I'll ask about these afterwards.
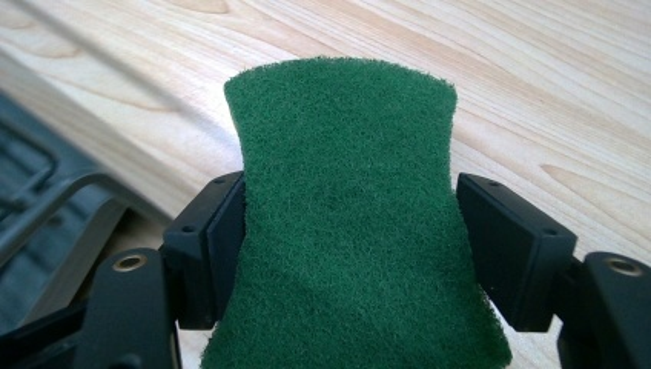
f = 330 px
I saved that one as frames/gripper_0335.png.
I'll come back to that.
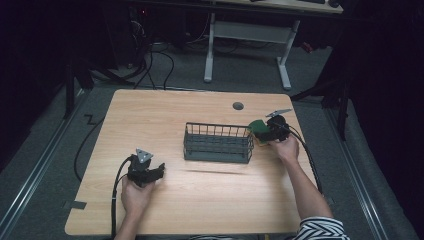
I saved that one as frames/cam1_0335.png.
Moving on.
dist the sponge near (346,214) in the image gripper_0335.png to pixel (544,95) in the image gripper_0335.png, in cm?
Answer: 14.3 cm.
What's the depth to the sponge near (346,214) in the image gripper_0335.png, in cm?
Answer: 8.2 cm.
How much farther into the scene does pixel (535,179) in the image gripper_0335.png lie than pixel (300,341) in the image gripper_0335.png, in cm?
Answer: 7.6 cm.
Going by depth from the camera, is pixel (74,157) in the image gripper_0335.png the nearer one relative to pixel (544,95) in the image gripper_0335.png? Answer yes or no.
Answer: Yes.
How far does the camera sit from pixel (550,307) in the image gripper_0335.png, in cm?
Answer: 6.8 cm.
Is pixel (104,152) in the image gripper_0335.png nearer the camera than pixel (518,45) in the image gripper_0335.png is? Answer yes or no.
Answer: Yes.
